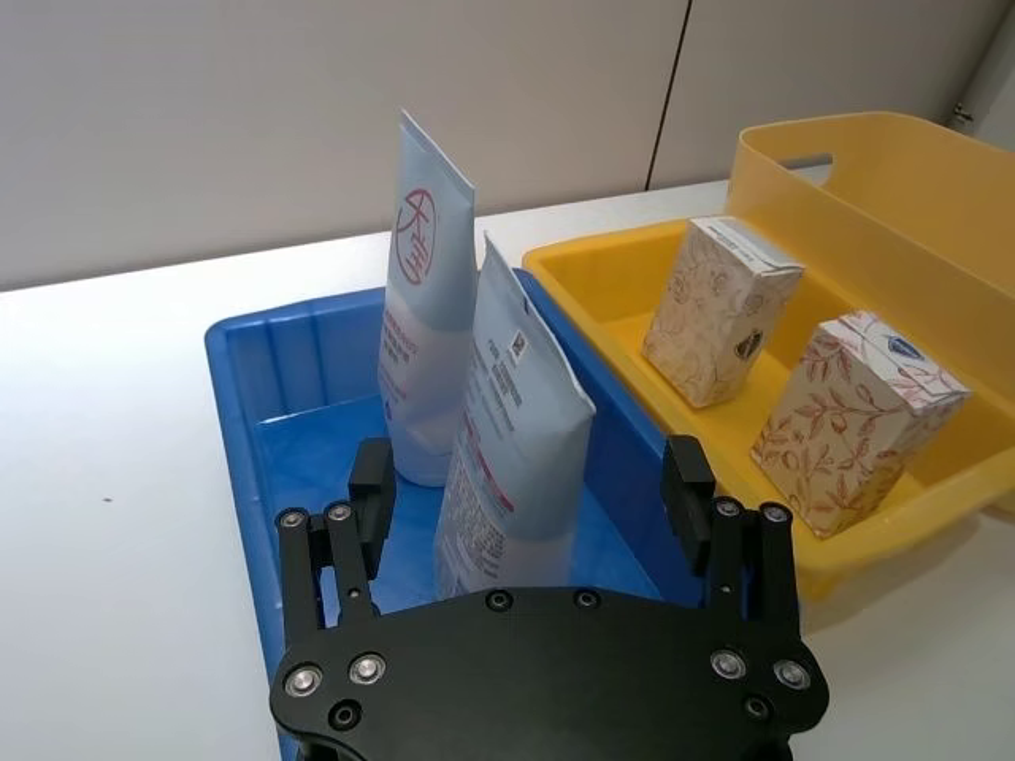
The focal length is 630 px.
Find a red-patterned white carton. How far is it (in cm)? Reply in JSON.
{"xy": [865, 400], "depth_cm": 27.9}
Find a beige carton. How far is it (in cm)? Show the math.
Position in the image: (731, 284)
Edges: (673, 384), (754, 231)
Size in pixels = sqrt((754 - 673)**2 + (384 - 231)**2) = 173 px
Physical size ~ 10.2 cm
Depth = focal length * physical size / size in pixels = 630 * 10.2 / 173 = 37.1 cm
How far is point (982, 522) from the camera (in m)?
0.351
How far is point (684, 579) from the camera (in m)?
0.269
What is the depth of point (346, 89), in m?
0.429
